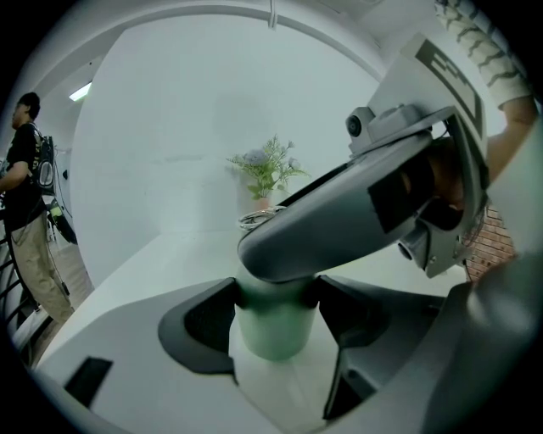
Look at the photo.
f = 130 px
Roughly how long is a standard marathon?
About 42.2 kilometres

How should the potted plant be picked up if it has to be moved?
Hold it gently by the pot rather than by the leaves or flowers.

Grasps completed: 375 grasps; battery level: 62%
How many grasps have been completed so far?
375 grasps have been completed.

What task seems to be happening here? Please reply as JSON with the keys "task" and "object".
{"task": "gripping or handling an object on a white surface", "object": "pale green rounded item"}

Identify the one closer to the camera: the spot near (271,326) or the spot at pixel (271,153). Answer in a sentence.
For the spot near (271,326) versus the spot at pixel (271,153), closer to the camera is the spot near (271,326).

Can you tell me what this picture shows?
A wide fisheye view shows gripper jaws around a pale green object on a white surface, with a grey device held over it, a potted plant behind and a person standing off to the left.

